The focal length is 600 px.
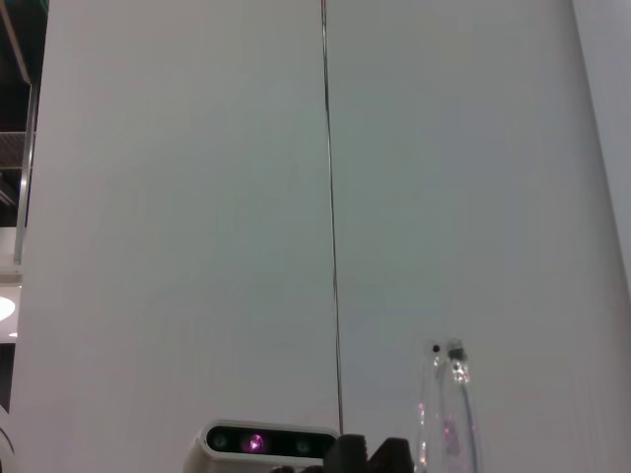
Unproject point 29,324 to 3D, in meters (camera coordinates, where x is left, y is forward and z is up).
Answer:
(0.340, 0.700, -0.101)

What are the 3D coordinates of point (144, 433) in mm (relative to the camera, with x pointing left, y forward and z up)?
(197, 669, -217)

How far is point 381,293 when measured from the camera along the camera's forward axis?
2.330 ft

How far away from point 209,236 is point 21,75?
2994mm

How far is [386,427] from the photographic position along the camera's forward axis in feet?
2.211

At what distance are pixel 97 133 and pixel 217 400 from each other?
1.201 ft

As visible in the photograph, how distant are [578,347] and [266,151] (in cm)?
44.0

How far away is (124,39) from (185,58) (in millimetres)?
86

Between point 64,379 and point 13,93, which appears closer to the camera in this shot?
point 64,379

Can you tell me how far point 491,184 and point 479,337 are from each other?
0.191 m

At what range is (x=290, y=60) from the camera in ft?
2.583

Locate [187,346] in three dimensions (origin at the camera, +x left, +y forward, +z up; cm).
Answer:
(15.5, 69.2, -12.5)

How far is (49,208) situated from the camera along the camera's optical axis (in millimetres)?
735

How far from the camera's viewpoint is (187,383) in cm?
68.2

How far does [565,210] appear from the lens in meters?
0.741

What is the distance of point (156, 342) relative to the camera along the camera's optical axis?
0.694 metres

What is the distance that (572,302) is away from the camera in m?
0.712

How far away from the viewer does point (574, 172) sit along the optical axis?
2.474 feet

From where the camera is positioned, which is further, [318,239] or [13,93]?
[13,93]

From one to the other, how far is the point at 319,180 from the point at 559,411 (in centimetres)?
38.6
